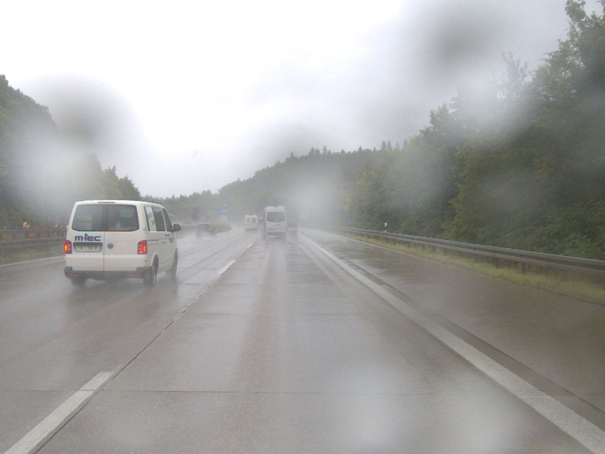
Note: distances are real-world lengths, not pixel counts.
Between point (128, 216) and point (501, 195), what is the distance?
71.0 ft

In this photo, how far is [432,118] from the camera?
45079mm

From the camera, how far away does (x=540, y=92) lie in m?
27.6

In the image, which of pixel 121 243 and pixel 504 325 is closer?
pixel 504 325

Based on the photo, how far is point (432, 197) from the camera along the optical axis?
4573 centimetres

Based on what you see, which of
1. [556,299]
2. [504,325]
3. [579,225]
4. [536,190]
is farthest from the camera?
[536,190]

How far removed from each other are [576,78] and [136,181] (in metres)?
16.0

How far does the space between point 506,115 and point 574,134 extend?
3.70 meters

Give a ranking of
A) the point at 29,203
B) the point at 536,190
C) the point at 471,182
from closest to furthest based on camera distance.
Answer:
the point at 29,203
the point at 536,190
the point at 471,182

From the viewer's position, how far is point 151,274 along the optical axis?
1399 cm

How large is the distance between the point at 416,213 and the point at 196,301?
4144 cm

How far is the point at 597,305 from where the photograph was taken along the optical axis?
12.1m

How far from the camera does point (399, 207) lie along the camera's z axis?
58940 mm

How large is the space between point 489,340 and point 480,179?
26750 mm

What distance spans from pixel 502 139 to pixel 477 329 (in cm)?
2129

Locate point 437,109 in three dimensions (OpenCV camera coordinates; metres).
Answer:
(9.34, -7.70, 44.57)

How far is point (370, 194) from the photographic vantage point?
70248 mm

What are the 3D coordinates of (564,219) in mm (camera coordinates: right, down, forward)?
(9524, -282, 23720)

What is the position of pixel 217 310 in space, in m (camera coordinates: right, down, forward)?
(-1.42, 1.33, 10.74)

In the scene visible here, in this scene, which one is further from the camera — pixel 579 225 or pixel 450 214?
pixel 450 214

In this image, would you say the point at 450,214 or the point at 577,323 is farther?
the point at 450,214

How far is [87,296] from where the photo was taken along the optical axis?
12628 millimetres

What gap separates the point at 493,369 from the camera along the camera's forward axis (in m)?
6.68
